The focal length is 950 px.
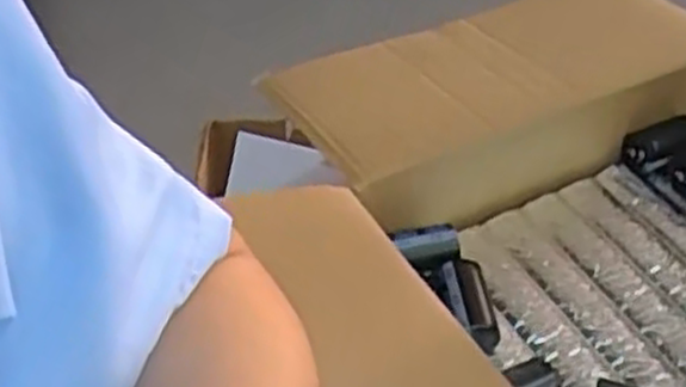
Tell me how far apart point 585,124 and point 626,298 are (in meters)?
0.121

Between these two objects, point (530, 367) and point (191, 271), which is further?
point (530, 367)

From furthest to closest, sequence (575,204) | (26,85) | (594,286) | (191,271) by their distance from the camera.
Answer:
(575,204)
(594,286)
(191,271)
(26,85)

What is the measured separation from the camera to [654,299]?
0.588 meters

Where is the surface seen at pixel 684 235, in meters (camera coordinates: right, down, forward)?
(0.232, 0.029, 0.629)

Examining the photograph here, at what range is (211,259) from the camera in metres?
0.321

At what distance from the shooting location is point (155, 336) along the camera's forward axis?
0.294 m

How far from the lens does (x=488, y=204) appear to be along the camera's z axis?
2.086 feet

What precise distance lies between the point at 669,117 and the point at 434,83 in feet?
0.593

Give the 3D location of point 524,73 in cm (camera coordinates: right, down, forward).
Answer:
(13.1, -8.7, 67.3)

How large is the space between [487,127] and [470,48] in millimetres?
131

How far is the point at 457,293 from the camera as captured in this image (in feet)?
1.847

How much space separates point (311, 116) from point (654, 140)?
0.807 ft

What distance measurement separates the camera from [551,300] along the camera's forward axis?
0.587 meters

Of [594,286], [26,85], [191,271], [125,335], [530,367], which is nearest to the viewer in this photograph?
[26,85]

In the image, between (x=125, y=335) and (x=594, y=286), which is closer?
(x=125, y=335)

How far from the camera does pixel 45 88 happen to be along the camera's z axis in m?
0.246

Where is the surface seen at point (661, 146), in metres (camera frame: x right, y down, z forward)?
(0.229, -0.034, 0.665)

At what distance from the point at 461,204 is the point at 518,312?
8.8cm

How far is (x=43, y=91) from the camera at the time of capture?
24.6cm

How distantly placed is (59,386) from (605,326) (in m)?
0.391

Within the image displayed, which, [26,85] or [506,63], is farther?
[506,63]

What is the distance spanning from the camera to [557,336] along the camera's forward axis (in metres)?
0.565
